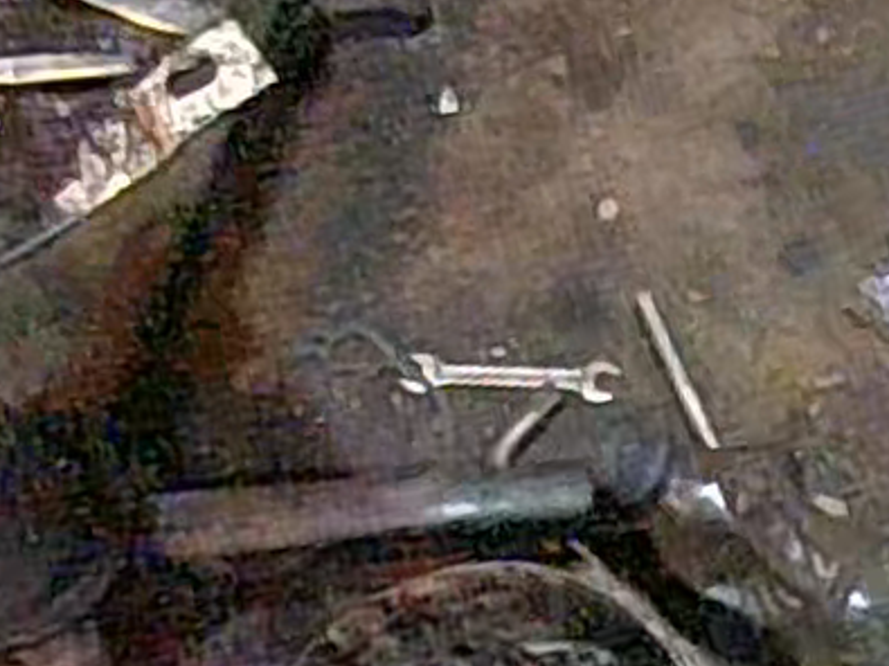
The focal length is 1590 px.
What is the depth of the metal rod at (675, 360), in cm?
77.9
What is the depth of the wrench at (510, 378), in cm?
78.4
